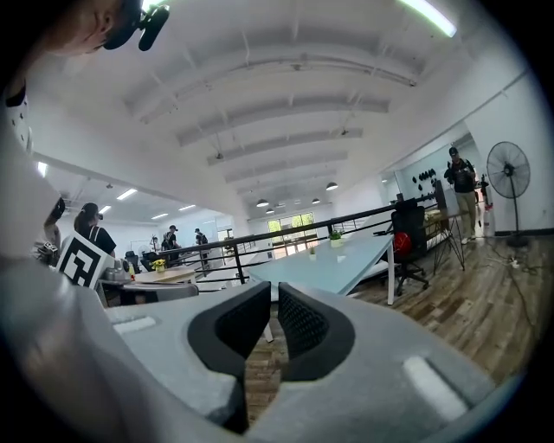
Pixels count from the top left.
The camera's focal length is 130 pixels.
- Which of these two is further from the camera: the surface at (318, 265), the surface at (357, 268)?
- The surface at (318, 265)
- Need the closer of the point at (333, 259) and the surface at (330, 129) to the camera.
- The point at (333, 259)
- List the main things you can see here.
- There are gripper jaws, a pale table, an office chair, a standing fan, a dark railing, a black and white marker, ceiling lights and several people.
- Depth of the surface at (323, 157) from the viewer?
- Roughly 520 centimeters
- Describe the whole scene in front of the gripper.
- The view is a bright indoor room with white walls, a white ceiling with beams, and a wood-look floor. A pale table stands near a dark railing, with an office chair and a tall fan to the right. Several people are around the room, and a black and white square marker is on the left.
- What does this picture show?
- It shows a wide fisheye view over a gripper's dark jaws into a bright white room with tables, a railing, a fan and several people.
